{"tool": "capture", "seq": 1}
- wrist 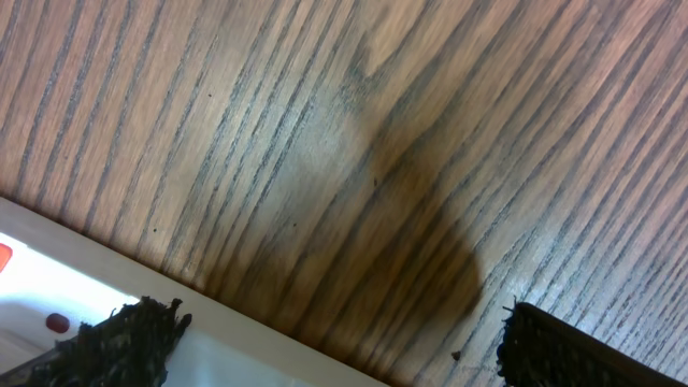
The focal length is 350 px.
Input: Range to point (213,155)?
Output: 4.4 inches.
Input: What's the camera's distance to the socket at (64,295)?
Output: 3.9 inches.
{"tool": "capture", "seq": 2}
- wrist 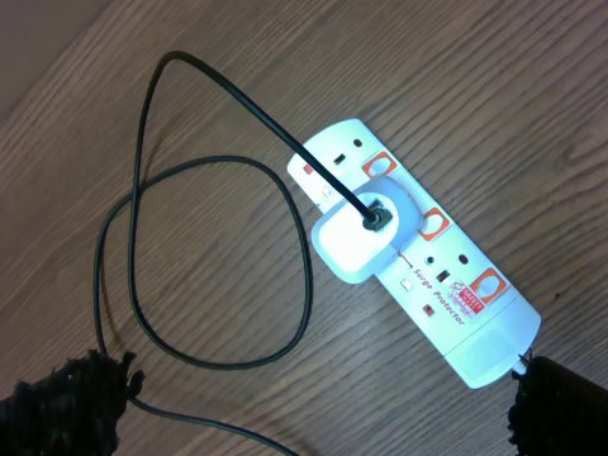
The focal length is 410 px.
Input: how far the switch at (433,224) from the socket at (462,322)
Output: 2.6 inches.
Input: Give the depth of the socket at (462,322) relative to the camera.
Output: 10.3 inches.
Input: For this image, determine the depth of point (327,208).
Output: 11.7 inches.
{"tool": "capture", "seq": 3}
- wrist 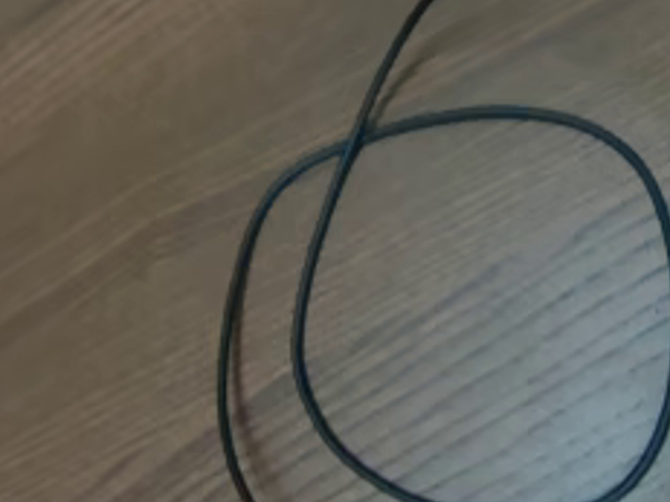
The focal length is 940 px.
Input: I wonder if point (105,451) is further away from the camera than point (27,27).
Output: No.
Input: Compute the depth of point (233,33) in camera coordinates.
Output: 19.2 inches.
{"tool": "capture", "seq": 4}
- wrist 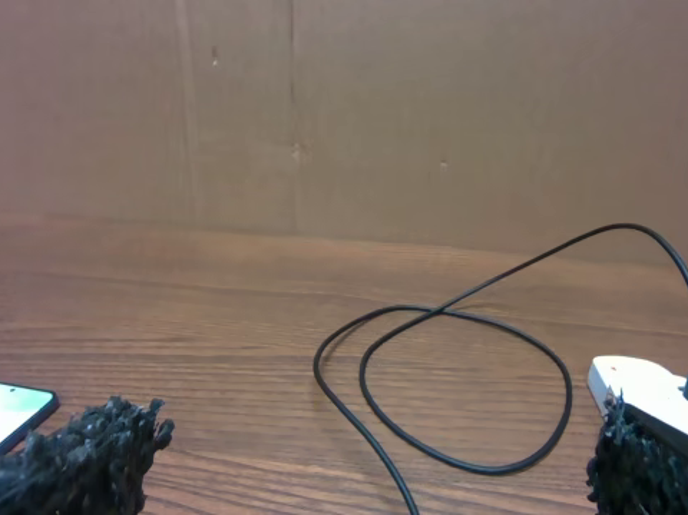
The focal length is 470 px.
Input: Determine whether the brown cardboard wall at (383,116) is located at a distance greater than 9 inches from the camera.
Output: Yes.
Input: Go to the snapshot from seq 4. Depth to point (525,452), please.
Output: 12.4 inches.
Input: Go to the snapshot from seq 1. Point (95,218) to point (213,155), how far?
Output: 1.9 inches.
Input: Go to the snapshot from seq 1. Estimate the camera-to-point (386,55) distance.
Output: 4.1 inches.
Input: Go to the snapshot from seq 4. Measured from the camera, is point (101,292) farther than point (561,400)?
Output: Yes.
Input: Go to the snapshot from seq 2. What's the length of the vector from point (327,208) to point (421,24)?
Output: 6.2 inches.
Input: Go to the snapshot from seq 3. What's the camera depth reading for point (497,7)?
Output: 17.0 inches.
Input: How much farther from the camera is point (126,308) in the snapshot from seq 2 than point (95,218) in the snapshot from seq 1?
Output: 10.2 inches.
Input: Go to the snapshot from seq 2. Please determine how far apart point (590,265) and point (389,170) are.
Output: 5.9 inches.
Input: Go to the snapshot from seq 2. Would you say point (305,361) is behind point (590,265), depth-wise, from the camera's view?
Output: Yes.
